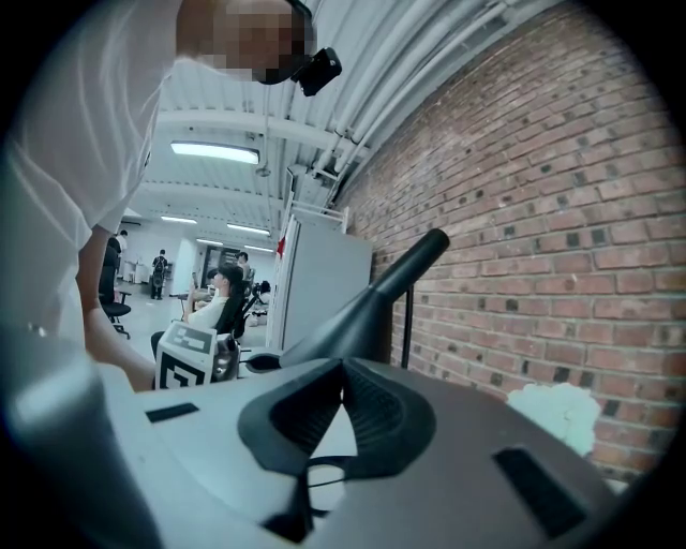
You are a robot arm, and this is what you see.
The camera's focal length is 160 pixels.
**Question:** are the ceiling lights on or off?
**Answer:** switched on

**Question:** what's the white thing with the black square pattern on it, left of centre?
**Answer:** It's a white block with a black-and-white fiducial-style marker printed on it.

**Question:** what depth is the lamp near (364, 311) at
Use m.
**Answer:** 0.21

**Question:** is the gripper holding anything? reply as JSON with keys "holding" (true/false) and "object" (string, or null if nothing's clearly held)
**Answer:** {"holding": false, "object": null}

